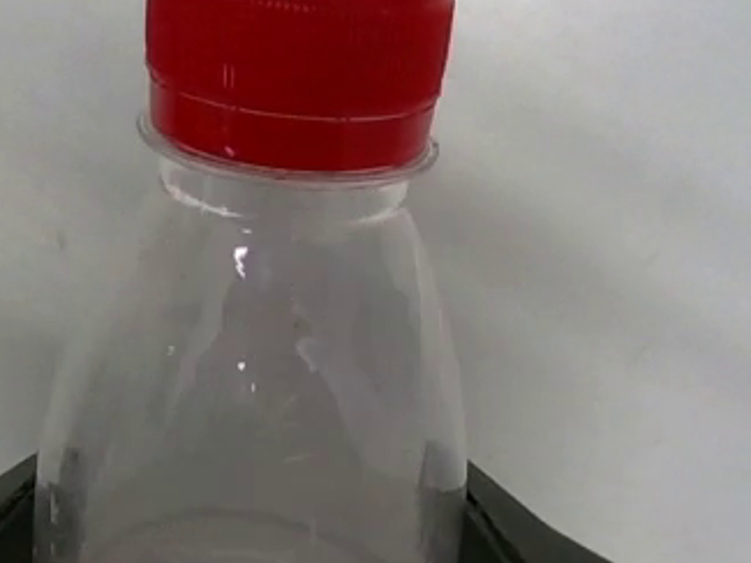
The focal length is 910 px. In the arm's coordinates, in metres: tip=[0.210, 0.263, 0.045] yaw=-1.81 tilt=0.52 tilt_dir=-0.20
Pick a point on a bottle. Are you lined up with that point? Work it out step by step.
Bottle: at (253, 453)
Going straight down, the gripper lands at: (253, 469)
Gap right in the picture ≈ 0.002 m
Gap up in the picture ≈ 0.020 m
Picture right, in the arm's axes = (cos(yaw), sin(yaw)) = (cos(-1.81), sin(-1.81)) = (-0.237, -0.972)
Picture up, in the arm's axes = (-sin(yaw), cos(yaw)) = (0.972, -0.237)
Move = gap right * picture right + gap up * picture up = 0.002 * (-0.237, -0.972) + 0.020 * (0.972, -0.237) = (0.019, -0.007) m
Target = tip + move = (0.210, 0.263) + (0.019, -0.007) = (0.229, 0.256) m
Distance to move = sqrt(0.019^2 + (-0.007)^2) = 0.02025 m
Lined up (within 0.02 m)? 0.02025 >= 0.02, so no
